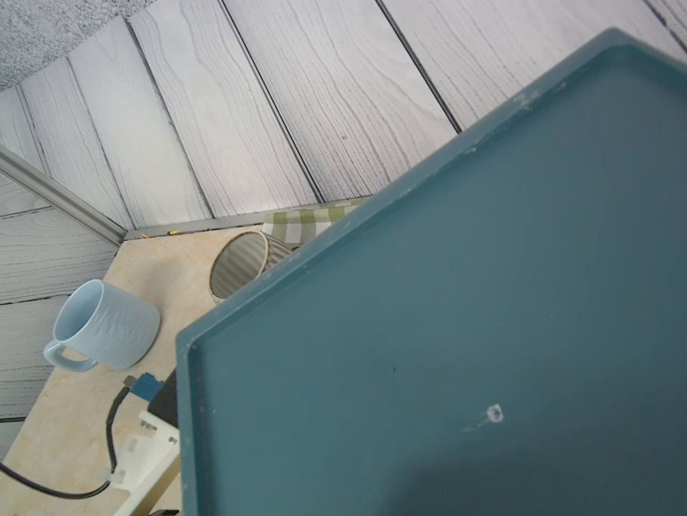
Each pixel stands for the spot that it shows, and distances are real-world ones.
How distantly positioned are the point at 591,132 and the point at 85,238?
82.9 cm

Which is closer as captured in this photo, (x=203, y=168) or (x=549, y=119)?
(x=549, y=119)

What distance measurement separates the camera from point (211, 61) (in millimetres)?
530

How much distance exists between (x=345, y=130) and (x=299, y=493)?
1.369 feet

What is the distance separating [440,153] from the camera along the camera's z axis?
145 mm

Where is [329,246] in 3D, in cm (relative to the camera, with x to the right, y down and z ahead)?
(-0.4, -0.3, 14.7)

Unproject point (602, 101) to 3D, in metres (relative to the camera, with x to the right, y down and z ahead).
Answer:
(0.090, -0.050, 0.126)

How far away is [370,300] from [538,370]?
0.190 feet

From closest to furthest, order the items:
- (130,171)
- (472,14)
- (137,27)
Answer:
(472,14) < (137,27) < (130,171)

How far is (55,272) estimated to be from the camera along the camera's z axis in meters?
0.720

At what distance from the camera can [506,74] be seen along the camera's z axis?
0.373m

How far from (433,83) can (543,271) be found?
34.9cm

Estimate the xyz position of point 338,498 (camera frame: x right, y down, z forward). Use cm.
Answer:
(-0.1, 6.2, 9.8)

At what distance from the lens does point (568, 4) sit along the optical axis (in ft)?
1.122

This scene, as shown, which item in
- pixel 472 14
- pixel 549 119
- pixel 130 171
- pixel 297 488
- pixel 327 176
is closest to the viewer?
pixel 297 488

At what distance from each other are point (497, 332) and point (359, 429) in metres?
0.048

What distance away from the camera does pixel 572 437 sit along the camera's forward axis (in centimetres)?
8.0

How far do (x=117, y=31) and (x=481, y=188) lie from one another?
64.1 centimetres

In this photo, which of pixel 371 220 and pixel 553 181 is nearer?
pixel 553 181

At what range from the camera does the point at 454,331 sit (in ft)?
0.360

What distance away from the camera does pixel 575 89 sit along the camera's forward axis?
5.28 inches

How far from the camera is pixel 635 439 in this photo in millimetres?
75
